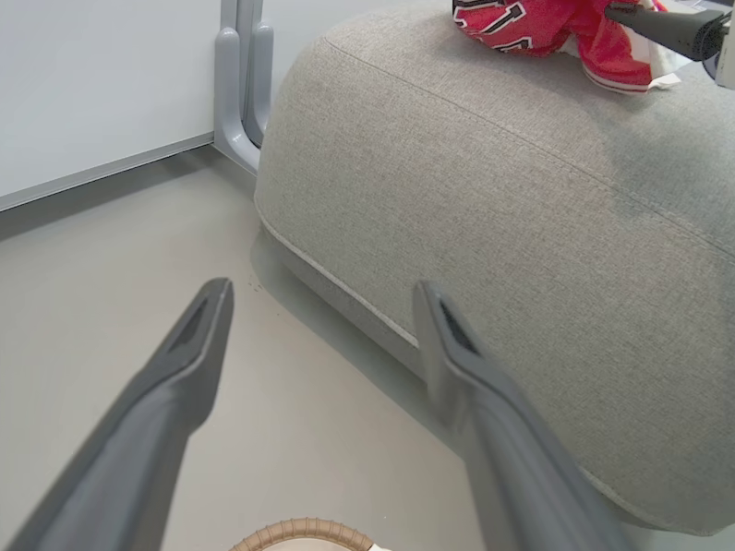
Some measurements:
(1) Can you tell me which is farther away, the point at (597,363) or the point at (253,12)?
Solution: the point at (253,12)
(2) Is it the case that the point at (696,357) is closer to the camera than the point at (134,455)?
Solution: no
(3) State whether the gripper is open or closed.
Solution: The gripper is open.
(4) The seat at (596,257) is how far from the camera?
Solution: 333 millimeters
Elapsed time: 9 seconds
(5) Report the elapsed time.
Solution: 9 seconds
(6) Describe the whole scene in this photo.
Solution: Two grey gripper fingers reach in from the bottom of the view, over a plain pale grey floor. A large rounded grey fabric seat fills the right side, with red and white cloth on top of it and part of a dark gripper-like device near the top right corner. White panels stand at the back left, and the curved tan edge of a woven-looking object shows at the bottom.
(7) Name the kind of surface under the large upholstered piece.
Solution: It rests on a smooth, plain grey floor.
